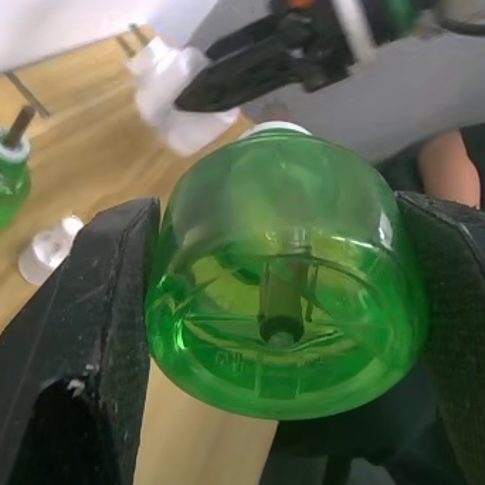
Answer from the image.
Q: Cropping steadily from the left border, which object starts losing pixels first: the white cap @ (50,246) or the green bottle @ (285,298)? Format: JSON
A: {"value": "the white cap"}
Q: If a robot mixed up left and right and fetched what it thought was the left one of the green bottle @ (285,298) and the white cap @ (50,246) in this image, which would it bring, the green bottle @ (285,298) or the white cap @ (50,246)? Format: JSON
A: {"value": "the green bottle"}
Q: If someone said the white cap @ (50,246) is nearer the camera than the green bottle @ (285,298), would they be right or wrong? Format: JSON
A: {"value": "wrong"}
